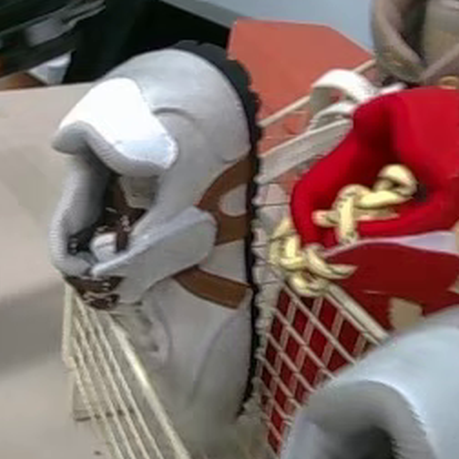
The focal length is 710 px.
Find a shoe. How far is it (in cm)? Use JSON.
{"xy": [153, 215], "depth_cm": 23.7}
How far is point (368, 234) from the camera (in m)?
0.226
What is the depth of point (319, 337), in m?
0.254
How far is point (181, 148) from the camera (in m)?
0.231
